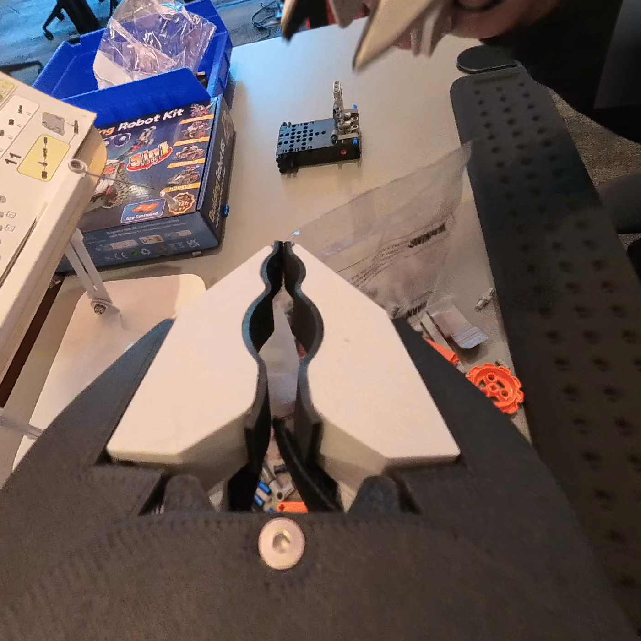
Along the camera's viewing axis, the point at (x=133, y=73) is 53.1 cm out.
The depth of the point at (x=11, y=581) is 4.8 cm.
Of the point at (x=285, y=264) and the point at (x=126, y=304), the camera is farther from the point at (x=126, y=304).
